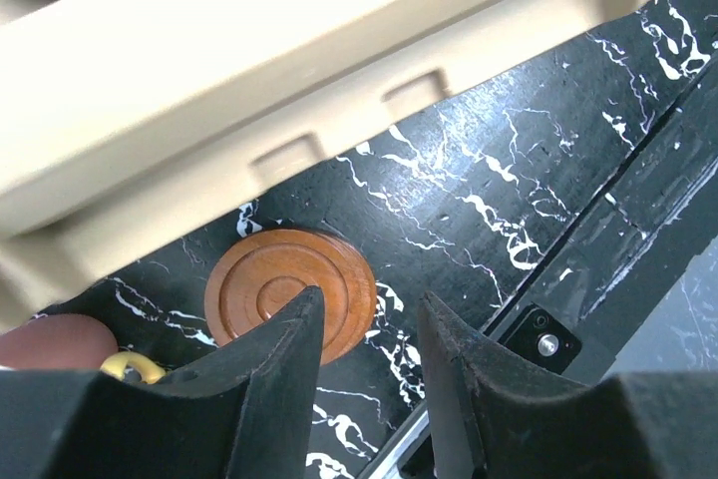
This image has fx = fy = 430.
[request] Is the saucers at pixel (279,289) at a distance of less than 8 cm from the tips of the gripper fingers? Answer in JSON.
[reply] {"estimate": false}
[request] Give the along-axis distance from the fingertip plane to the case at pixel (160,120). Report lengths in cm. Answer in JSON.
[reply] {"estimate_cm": 1.3}
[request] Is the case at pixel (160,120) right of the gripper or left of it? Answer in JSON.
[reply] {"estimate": "left"}
